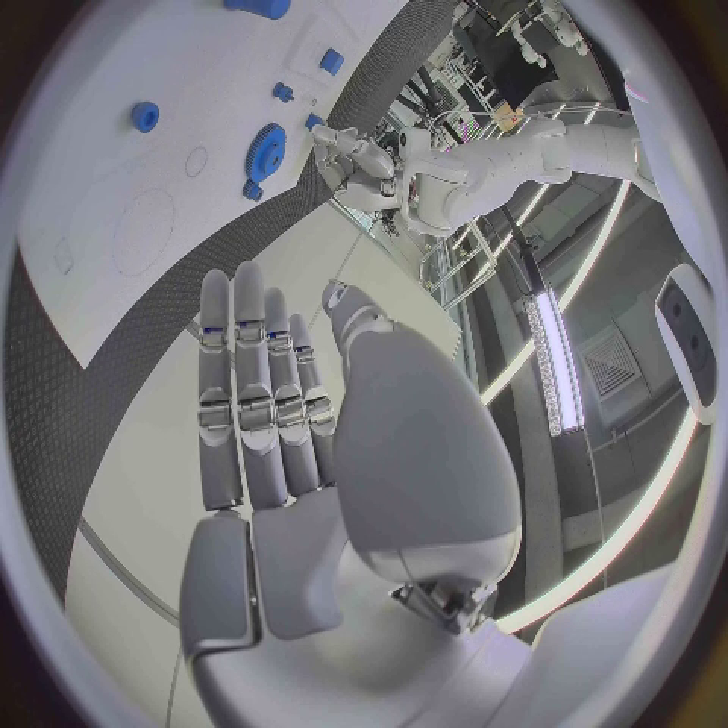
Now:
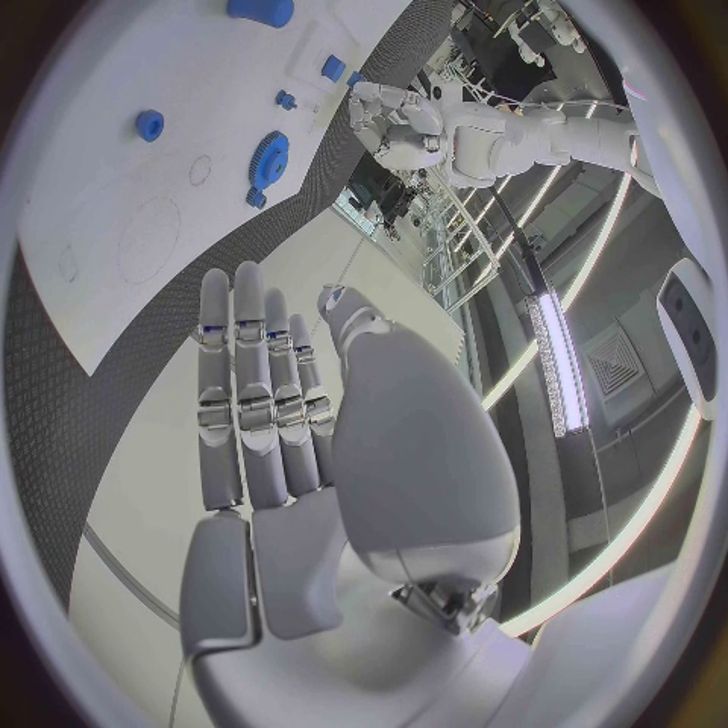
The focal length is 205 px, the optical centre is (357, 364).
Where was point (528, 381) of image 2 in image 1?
[524, 380]
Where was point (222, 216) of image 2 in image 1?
[218, 208]
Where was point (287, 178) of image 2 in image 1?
[284, 171]
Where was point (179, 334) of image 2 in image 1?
[174, 326]
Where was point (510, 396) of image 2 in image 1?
[506, 395]
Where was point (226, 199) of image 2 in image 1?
[222, 191]
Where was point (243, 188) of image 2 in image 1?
[239, 181]
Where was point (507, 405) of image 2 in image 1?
[503, 404]
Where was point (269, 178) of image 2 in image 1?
[265, 170]
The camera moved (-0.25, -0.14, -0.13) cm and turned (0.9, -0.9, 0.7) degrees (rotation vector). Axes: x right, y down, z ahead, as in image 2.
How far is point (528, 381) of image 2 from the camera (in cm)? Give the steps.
Match in image 1: (524, 380)
Lens distortion: too large to triangulate
Estimated depth ≈ 204.4 cm
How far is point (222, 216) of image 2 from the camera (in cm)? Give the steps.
Match in image 1: (218, 208)
Lens distortion: too large to triangulate
Estimated depth ≈ 18.3 cm
